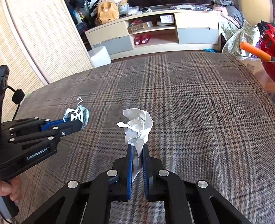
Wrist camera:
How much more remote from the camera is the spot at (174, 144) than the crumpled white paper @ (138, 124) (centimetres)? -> 2.7
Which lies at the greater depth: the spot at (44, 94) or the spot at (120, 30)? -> spot at (120, 30)
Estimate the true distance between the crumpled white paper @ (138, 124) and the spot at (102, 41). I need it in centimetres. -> 145.6
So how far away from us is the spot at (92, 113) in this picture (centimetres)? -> 25.6
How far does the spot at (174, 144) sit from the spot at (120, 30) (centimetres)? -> 137.4
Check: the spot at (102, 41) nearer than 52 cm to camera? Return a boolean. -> false
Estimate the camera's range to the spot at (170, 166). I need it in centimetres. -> 14.7
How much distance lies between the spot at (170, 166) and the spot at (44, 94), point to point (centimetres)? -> 53.9
